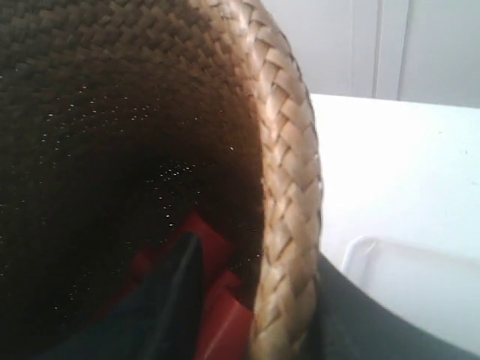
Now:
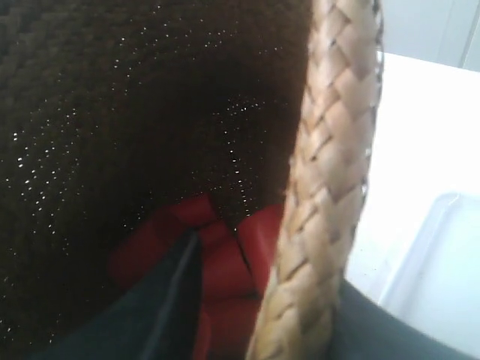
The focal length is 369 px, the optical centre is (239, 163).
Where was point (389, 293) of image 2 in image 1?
out of view
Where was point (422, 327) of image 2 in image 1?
out of view
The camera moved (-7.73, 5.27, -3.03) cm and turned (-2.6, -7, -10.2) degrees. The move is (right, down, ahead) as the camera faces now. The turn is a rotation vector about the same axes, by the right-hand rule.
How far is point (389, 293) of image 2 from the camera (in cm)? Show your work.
Match in image 1: out of view, so can't triangulate
Depth ≈ 35.5 cm
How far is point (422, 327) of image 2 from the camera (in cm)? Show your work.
Match in image 1: out of view, so can't triangulate
Depth ≈ 33.2 cm
